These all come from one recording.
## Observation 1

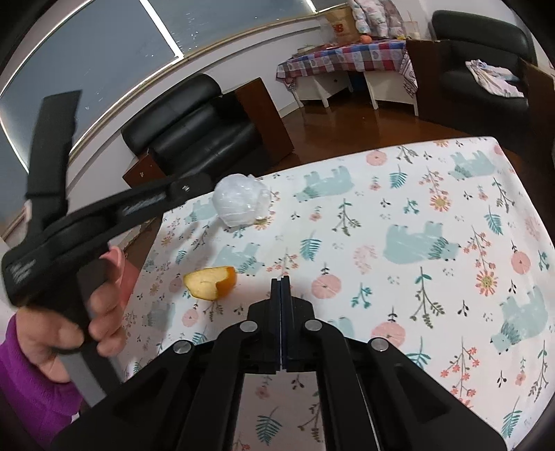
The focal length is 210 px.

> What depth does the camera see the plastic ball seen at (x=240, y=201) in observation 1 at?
Roughly 20.9 centimeters.
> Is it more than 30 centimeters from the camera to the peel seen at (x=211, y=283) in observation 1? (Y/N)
N.
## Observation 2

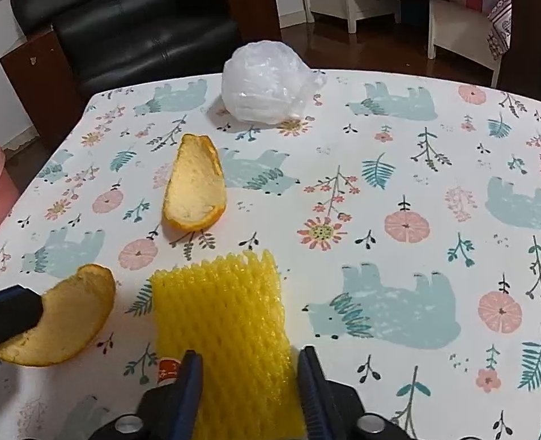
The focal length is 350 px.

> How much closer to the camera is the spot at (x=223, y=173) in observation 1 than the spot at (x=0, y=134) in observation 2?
26.3 centimeters.
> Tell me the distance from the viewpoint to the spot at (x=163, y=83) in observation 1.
Roughly 118.3 centimeters.
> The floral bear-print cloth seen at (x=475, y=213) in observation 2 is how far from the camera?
Roughly 16.4 centimeters.
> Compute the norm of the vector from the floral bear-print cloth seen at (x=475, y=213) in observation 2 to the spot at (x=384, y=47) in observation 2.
Roughly 172.9 centimeters.
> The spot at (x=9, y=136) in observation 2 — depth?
Roughly 140.7 centimeters.
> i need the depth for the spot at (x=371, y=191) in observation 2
Roughly 18.3 centimeters.
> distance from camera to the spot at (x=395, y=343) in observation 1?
Roughly 10.7 centimeters.
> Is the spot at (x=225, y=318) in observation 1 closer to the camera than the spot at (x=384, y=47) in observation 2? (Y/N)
Y.
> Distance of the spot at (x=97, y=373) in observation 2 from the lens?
Roughly 13.2 centimeters.
